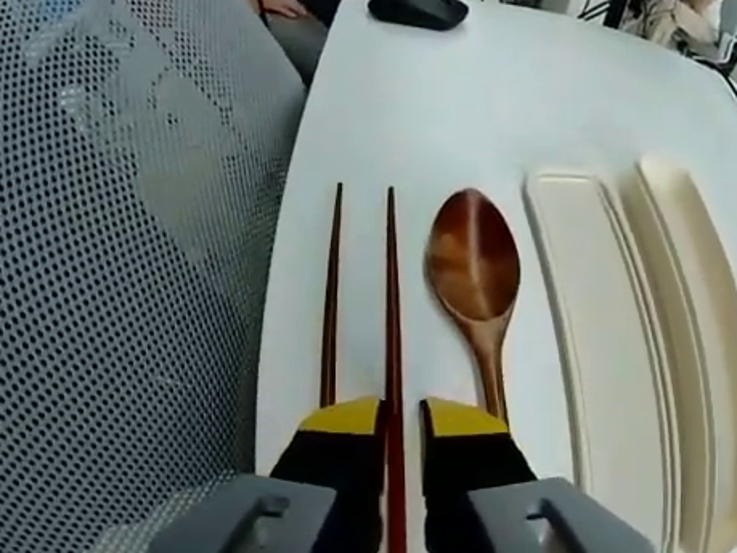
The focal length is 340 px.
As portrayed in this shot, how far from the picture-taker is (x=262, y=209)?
18.0 cm

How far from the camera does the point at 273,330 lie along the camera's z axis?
0.145 meters

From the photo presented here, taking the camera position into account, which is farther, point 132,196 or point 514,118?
point 514,118

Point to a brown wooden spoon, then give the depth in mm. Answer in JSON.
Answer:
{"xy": [472, 259], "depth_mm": 136}

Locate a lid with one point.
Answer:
[700,323]

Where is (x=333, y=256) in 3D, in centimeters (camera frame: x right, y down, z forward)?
(-1.6, -0.9, 15.6)

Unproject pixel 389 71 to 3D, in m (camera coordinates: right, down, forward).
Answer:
(0.013, -0.151, 0.220)

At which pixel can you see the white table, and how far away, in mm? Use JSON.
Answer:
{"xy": [508, 82], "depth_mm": 209}

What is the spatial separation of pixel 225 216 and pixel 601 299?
18.6 centimetres

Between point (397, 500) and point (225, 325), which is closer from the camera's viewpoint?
point (397, 500)

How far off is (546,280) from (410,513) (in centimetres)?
11.8

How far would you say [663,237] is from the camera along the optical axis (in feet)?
0.432

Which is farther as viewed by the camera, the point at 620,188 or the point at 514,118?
the point at 514,118

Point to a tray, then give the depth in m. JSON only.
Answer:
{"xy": [596, 339], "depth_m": 0.128}

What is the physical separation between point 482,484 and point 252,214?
0.160m

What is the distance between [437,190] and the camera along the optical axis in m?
0.169

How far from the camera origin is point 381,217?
0.164 m

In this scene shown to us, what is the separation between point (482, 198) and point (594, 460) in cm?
12.9

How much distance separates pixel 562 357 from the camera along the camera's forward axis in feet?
0.420

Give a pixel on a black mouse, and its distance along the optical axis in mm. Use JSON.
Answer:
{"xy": [419, 4], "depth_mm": 238}

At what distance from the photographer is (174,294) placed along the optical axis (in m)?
0.124

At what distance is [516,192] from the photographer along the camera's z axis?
16.6 cm
